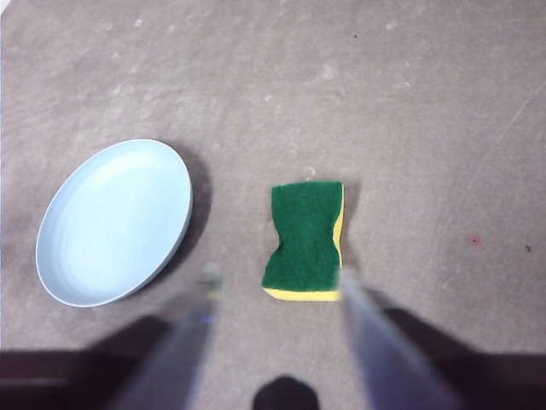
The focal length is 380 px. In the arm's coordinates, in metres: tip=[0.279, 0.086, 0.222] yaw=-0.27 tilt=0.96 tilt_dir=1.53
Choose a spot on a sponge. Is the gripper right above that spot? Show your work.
Sponge: pixel (302, 268)
Spot straight below the gripper: (362, 381)
Offset right in the image ≈ -0.036 m
Offset up in the image ≈ 0.080 m
Image right, in the arm's axes = (cos(yaw), sin(yaw)) = (cos(-0.27), sin(-0.27)) = (0.964, -0.267)
Image up, in the arm's axes = (-sin(yaw), cos(yaw)) = (0.267, 0.964)
Move = offset right × image right + offset up × image up = -0.036 × (0.964, -0.267) + 0.080 × (0.267, 0.964) = (-0.013, 0.087) m
Target = tip + move = (0.279, 0.086) + (-0.013, 0.087) = (0.266, 0.173) m
Distance to move = √((-0.013)² + 0.087²) = 0.088 m
Lined up (within 0.02 m)? 0.088 ≥ 0.02, so no
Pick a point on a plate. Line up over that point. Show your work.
Plate: pixel (114, 222)
Spot straight below the gripper: (362, 381)
Offset right in the image ≈ -0.269 m
Offset up in the image ≈ 0.178 m
Image right, in the arm's axes = (cos(yaw), sin(yaw)) = (cos(-0.27), sin(-0.27)) = (0.964, -0.267)
Image up, in the arm's axes = (-sin(yaw), cos(yaw)) = (0.267, 0.964)
Move = offset right × image right + offset up × image up = -0.269 × (0.964, -0.267) + 0.178 × (0.267, 0.964) = (-0.212, 0.243) m
Target = tip + move = (0.279, 0.086) + (-0.212, 0.243) = (0.067, 0.329) m
Distance to move = √((-0.212)² + 0.243²) = 0.322 m
Lined up before the move (within 0.02 m)? 0.322 ≥ 0.02, so no
